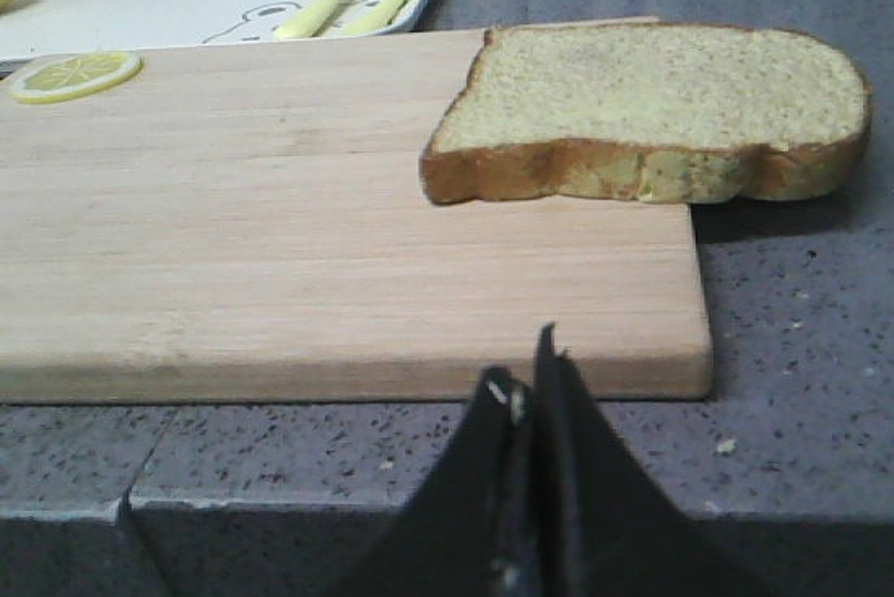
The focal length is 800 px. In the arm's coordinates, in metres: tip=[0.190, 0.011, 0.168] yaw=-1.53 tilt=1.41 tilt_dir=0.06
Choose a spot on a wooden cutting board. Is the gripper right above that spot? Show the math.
Wooden cutting board: pixel (221, 233)
Spot straight below the gripper: below the picture
Offset right in the picture ≈ -0.104 m
Offset up in the picture ≈ 0.133 m
Picture right, in the arm's axes = (cos(yaw), sin(yaw)) = (cos(-1.53), sin(-1.53)) = (0.041, -0.999)
Picture up, in the arm's axes = (-sin(yaw), cos(yaw)) = (0.999, 0.041)
Move = offset right * picture right + offset up * picture up = -0.104 * (0.041, -0.999) + 0.133 * (0.999, 0.041) = (0.129, 0.109) m
Goal = tip + move = (0.190, 0.011) + (0.129, 0.109) = (0.319, 0.120) m
Length of the move = sqrt(0.129^2 + 0.109^2) = 0.169 m
Lined up (within 0.02 m)? 0.169 >= 0.02, so no
